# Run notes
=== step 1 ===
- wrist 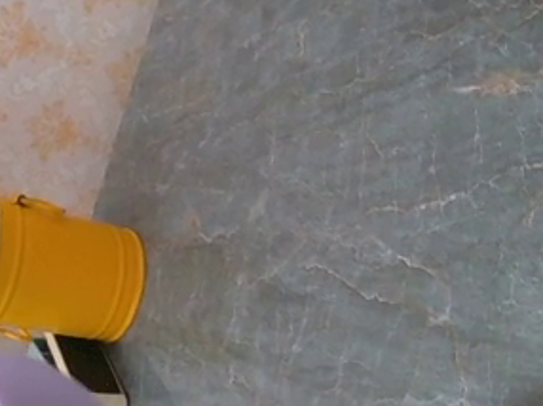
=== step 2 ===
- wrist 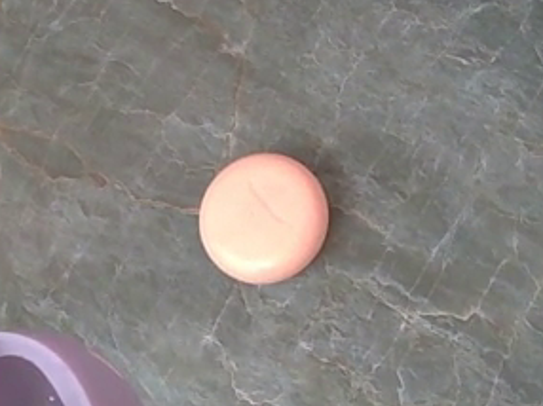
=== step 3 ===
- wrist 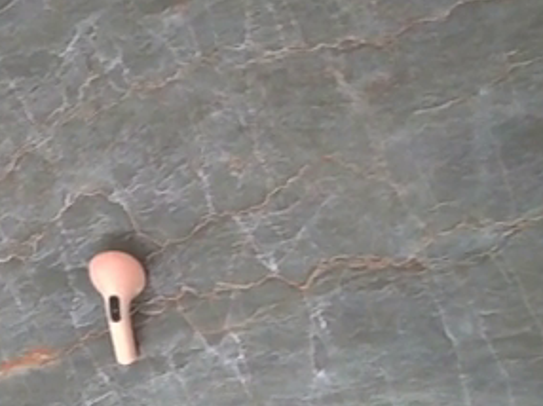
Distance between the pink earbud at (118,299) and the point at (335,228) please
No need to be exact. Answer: Approximately 6 cm.
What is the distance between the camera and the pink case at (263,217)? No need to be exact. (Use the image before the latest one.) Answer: Approximately 28 cm.
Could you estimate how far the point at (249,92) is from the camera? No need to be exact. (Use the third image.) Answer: Approximately 20 cm.
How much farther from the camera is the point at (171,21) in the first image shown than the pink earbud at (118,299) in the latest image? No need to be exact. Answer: 42 cm.
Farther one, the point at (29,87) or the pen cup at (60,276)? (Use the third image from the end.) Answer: The point at (29,87).
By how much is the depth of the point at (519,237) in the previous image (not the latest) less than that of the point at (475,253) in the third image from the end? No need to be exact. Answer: 5 cm.
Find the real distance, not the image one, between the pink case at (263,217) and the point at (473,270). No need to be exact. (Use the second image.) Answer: Approximately 8 cm.
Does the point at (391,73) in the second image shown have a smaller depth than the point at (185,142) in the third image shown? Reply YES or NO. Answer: NO.
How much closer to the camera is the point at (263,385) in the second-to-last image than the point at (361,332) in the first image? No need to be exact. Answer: 7 cm.
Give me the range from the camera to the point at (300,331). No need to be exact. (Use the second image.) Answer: Approximately 29 cm.
